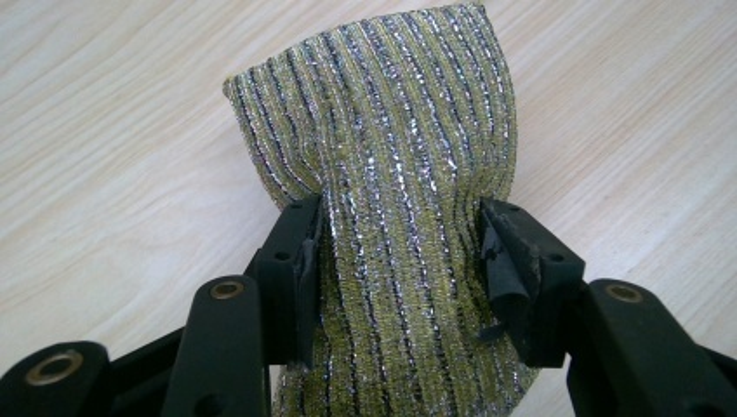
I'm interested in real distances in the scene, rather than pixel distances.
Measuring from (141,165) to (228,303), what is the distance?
0.469 feet

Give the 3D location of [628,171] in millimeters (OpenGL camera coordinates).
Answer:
(113, 16, -163)

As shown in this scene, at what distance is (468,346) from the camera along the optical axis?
3.34 inches

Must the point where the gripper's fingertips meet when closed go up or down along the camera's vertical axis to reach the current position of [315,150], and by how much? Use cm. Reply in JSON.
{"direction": "up", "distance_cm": 2.2}

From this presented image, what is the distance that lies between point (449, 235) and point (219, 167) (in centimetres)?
12.6

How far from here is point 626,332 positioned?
5.8 cm

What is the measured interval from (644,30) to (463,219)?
6.49 inches

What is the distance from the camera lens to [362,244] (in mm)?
87

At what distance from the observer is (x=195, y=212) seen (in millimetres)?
171

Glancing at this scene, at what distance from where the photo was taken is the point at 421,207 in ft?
0.291

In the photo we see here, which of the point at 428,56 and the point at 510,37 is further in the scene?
the point at 510,37

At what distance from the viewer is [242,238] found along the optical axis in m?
0.168

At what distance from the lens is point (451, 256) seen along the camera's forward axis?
88 millimetres

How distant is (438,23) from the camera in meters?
0.104

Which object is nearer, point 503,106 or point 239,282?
point 239,282

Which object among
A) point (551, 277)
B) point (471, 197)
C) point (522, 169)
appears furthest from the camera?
point (522, 169)

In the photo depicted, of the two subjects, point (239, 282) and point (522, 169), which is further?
point (522, 169)

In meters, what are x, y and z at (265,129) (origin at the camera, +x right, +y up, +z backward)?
(-0.027, 0.021, -0.100)

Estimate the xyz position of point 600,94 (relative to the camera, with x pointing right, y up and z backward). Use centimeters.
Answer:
(10.6, 5.2, -17.2)

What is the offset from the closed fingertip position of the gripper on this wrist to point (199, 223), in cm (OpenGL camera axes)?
(-8.6, 0.1, -5.7)

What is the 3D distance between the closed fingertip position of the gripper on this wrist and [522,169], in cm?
8.3

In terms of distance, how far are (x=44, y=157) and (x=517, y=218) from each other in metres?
0.212

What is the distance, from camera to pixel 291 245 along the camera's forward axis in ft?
0.253

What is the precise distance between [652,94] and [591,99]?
2.8 cm

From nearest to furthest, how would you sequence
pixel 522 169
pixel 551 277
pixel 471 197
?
pixel 551 277 < pixel 471 197 < pixel 522 169

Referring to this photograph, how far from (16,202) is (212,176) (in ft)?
0.304

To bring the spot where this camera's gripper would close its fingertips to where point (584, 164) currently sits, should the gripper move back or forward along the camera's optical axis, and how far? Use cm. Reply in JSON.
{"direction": "forward", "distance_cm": 5.1}
